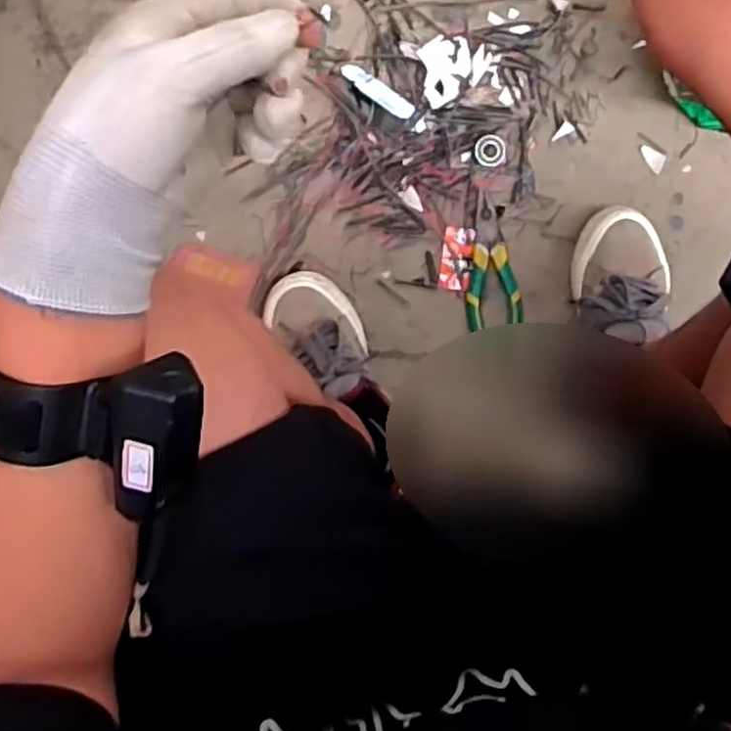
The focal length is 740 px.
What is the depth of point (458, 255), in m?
0.828
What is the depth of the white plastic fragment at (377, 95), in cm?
82.6
